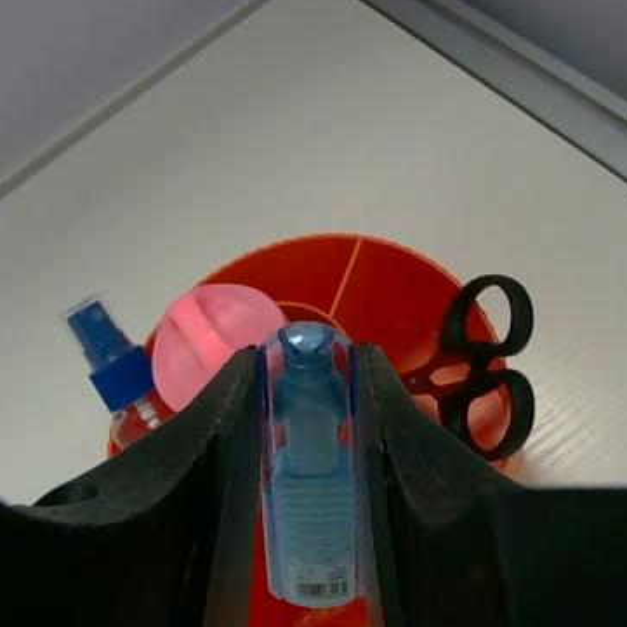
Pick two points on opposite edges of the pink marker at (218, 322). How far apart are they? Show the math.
Actual span ~ 3.8 cm
Opposite edges: (153, 374), (259, 290)
Span in pixels = sqrt((259 - 153)**2 + (374 - 290)**2) = 135 px
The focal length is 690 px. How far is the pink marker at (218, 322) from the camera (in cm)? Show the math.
Depth = focal length * actual span / span in pixels = 690 * 3.8 / 135 = 19.4 cm
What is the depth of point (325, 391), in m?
0.143
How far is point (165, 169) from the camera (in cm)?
45.8
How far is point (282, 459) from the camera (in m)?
0.151
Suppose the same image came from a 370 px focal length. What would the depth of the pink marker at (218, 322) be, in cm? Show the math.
Depth = focal length * actual span / span in pixels = 370 * 3.8 / 135 = 10.4 cm
